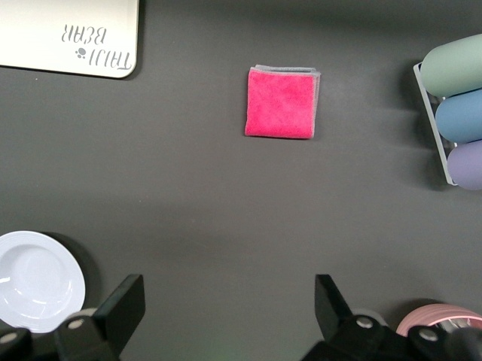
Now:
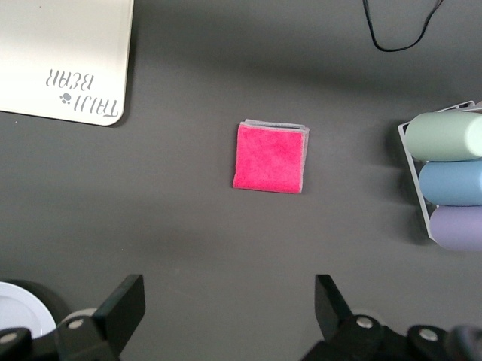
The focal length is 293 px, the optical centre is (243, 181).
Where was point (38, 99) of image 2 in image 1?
[55, 55]
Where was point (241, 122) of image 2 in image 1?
[251, 68]
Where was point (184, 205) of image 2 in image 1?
[198, 155]
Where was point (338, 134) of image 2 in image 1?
[351, 77]
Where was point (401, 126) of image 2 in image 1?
[416, 66]
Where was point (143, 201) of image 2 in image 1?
[158, 152]
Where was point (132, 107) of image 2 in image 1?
[145, 59]
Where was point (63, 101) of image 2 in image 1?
[79, 56]
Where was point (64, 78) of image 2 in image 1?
[78, 33]
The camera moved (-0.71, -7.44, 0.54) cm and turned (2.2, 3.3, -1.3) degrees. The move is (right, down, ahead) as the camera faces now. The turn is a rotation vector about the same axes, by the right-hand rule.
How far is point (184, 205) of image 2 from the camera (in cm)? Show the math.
Match in image 1: (198, 155)
Lens distortion: small
Without the rotation = (198, 155) rotated by (-2.2, -3.3, 1.3) degrees = (181, 165)
Parallax in y = 165 − 205 = -40 px
Pixels from centre = 165 − 181 = -16 px
Depth = (focal length × move down − pixels from centre × move ahead) ÷ parallax = (293 × (-7.44) − (-16) × 0.54) ÷ (-40) = (-2179.92 − (-8.64)) ÷ (-40) = -2171.28 ÷ (-40) = 54.3 cm
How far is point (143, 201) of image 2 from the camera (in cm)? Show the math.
Match in image 1: (158, 152)
Lens distortion: small
Without the rotation = (158, 152) rotated by (-2.2, -3.3, 1.3) degrees = (140, 161)
Parallax in y = 161 − 201 = -40 px
Pixels from centre = 161 − 181 = -20 px
Depth = (focal length × move down − pixels from centre × move ahead) ÷ parallax = (293 × (-7.44) − (-20) × 0.54) ÷ (-40) = (-2179.92 − (-10.8)) ÷ (-40) = -2169.12 ÷ (-40) = 54.2 cm
